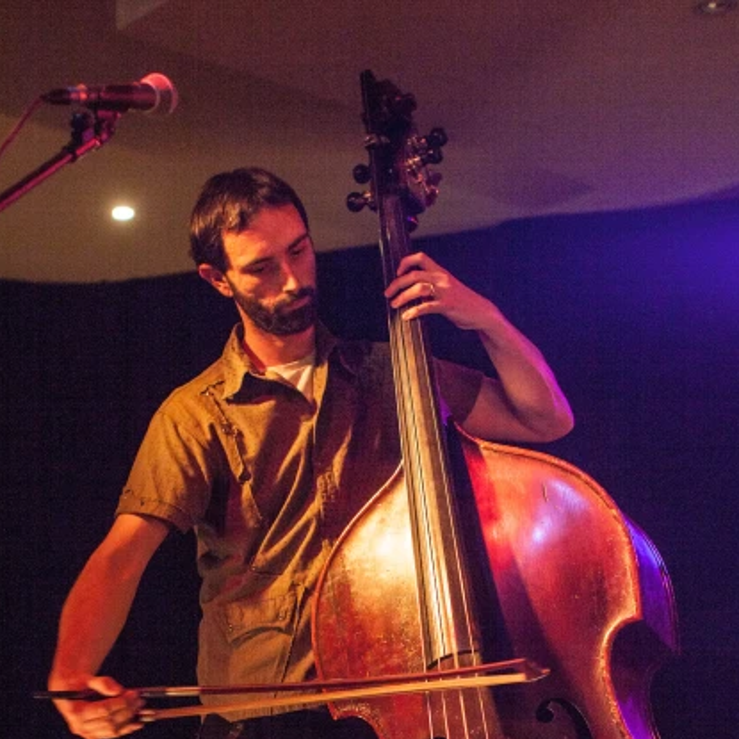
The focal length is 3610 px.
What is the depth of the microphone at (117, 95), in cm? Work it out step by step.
Edges: (41, 94), (177, 92)
Actual size parallel to the image plane ≈ 18.1 cm
Size in the image = √((177 − 41)² + (94 − 92)²) = 136 px
Depth = focal length × actual size / size in the image = 3610 × 18.1 / 136 = 480.4 cm
